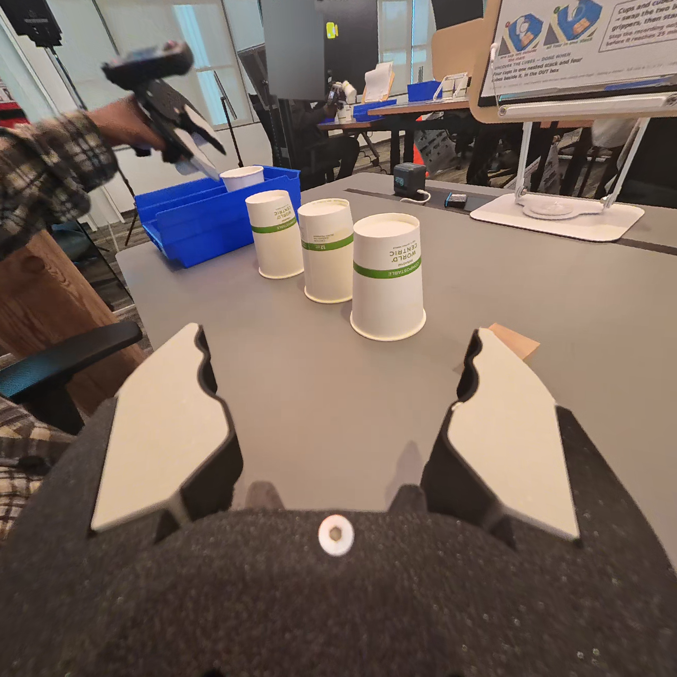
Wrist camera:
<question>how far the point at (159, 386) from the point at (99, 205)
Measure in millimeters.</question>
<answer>5083 millimeters</answer>
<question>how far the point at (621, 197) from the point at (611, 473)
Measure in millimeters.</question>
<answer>1429 millimeters</answer>
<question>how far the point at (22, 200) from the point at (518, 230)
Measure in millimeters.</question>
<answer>740 millimeters</answer>
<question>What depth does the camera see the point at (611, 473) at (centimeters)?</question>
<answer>6.4 centimeters</answer>
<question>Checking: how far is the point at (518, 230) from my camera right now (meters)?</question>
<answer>0.475 meters</answer>
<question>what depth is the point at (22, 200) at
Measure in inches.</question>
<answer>15.4 inches</answer>
